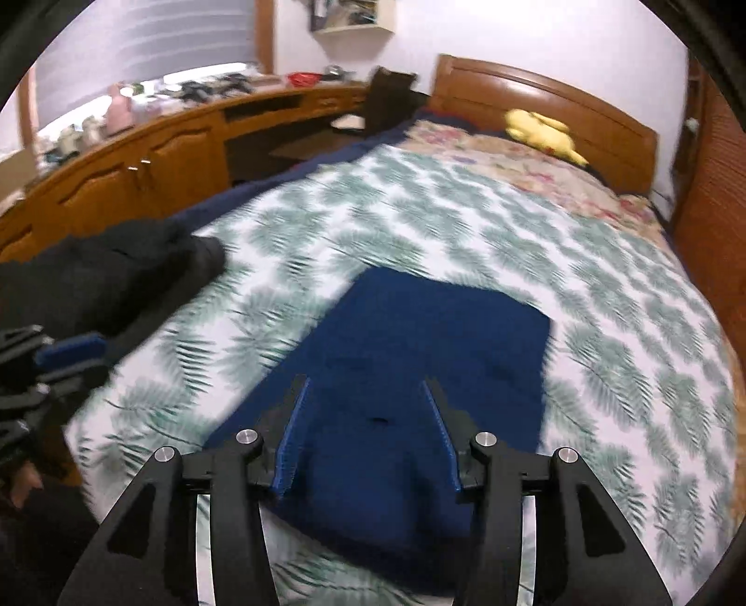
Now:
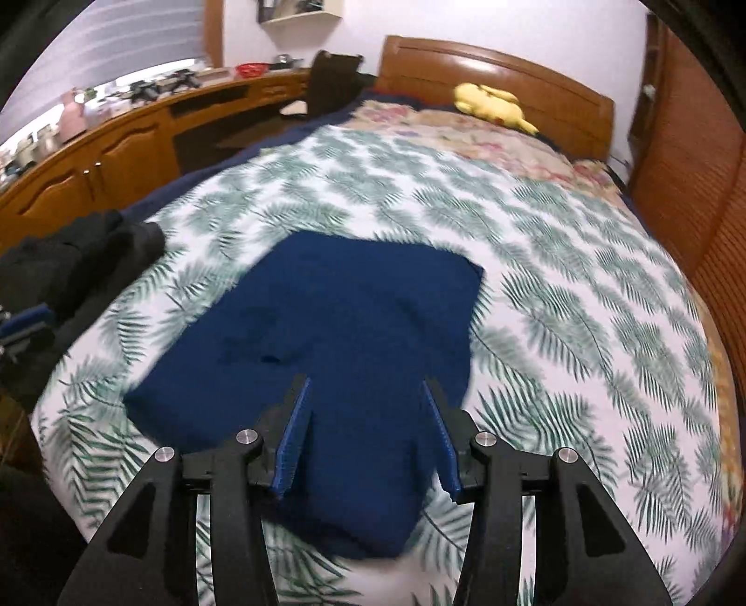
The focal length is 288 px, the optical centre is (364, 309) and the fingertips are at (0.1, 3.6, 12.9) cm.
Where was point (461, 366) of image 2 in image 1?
[532, 419]
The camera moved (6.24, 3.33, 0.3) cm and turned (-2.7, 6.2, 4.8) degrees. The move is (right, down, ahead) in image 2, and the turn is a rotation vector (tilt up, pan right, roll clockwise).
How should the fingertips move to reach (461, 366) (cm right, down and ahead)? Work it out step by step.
Same point in image 1: (532, 419)
Lens distortion: too large to triangulate
Depth ≈ 27.5 cm
Right of the camera ≈ 9.8 cm
Down from the camera ≈ 5.7 cm
From the fingertips = (right, down, depth) − fingertips = (9.8, 5.7, 27.5) − (0.1, 3.6, 12.9) = (9.7, 2.1, 14.6) cm
Would the fingertips close on that exact spot? no
